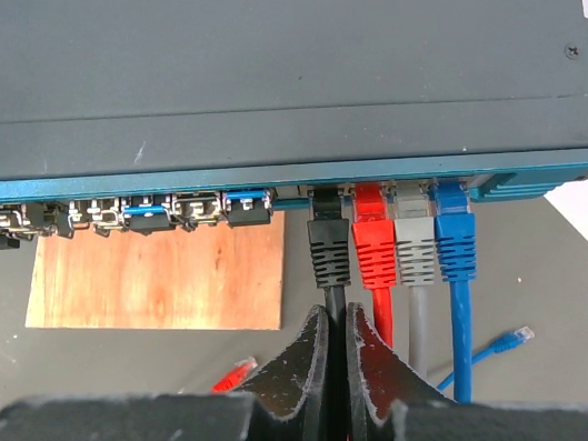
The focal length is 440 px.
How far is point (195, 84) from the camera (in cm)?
12.4
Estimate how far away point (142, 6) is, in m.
0.126
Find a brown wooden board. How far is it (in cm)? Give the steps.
Pixel: (209, 278)
Endpoints: (33, 271), (281, 271)
Apparent size = 281 − 33 = 248 px
True size ≈ 22.3 cm
Distance from the camera = focal length × true size / apparent size = 440 × 22.3 / 248 = 39.6 cm
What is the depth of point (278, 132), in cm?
12.4
